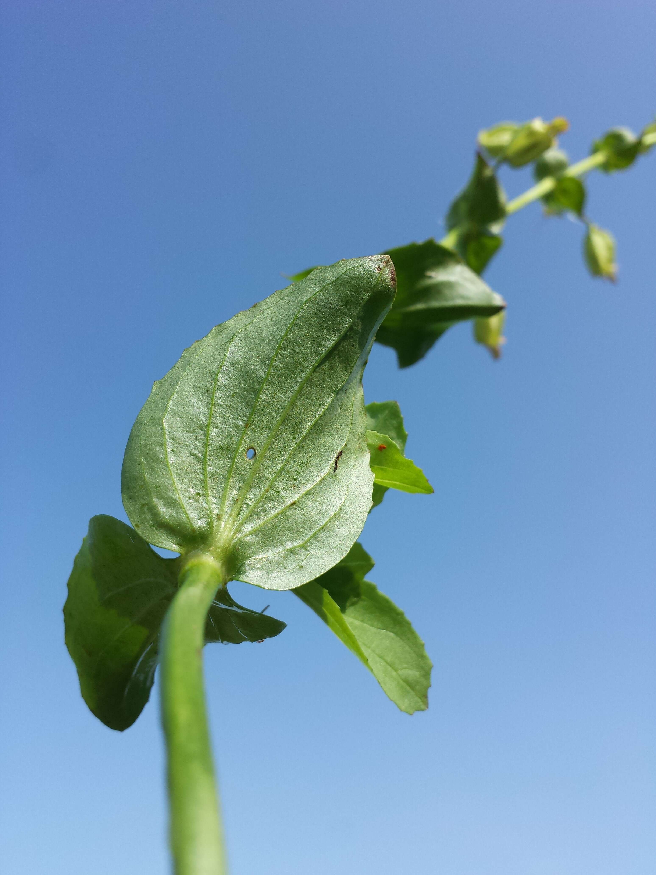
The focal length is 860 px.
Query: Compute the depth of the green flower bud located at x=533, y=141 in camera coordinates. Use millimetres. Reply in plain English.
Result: I'd say 168 mm.
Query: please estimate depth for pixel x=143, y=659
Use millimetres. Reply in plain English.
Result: Pixel x=143, y=659 sits about 101 mm away.
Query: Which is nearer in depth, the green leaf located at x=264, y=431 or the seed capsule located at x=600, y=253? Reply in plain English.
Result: The green leaf, I think.
